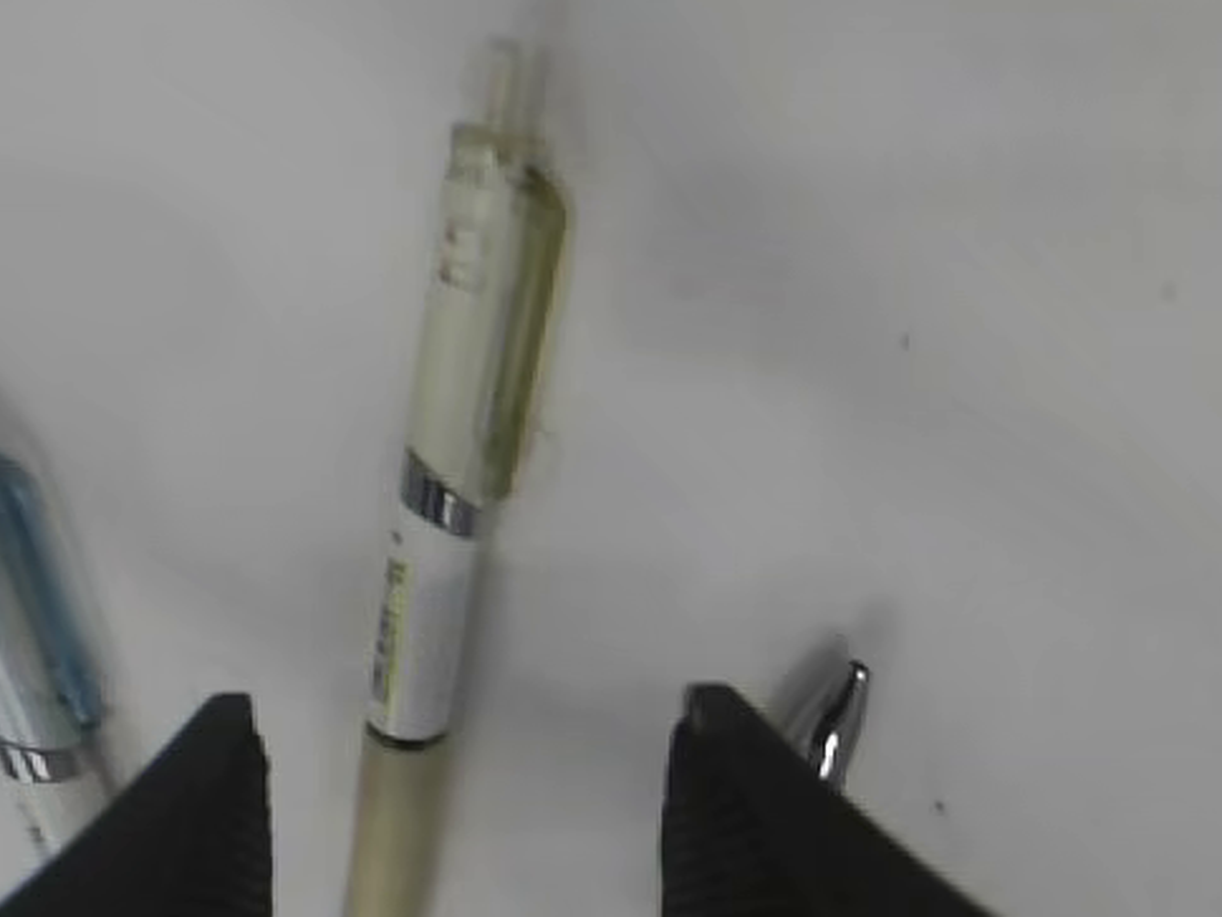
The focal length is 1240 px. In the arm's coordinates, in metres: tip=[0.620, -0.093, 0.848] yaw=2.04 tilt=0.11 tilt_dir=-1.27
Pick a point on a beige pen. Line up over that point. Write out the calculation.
Beige pen: pixel (443, 587)
Going straight down, the gripper lands at: (488, 524)
Offset right in the image ≈ -0.005 m
Offset up in the image ≈ -0.008 m
Image right, in the arm's axes = (cos(yaw), sin(yaw)) = (cos(2.04), sin(2.04)) = (-0.452, 0.892)
Image up, in the arm's axes = (-sin(yaw), cos(yaw)) = (-0.892, -0.452)
Move = offset right × image right + offset up × image up = -0.005 × (-0.452, 0.892) + (-0.008) × (-0.892, -0.452) = (0.009, -0.001) m
Goal = tip + move = (0.620, -0.093) + (0.009, -0.001) = (0.629, -0.094) m
Distance to move = √(0.009² + (-0.001)²) = 0.009 m
Lined up before the move (within 0.02 m)? 0.009 < 0.02, so yes
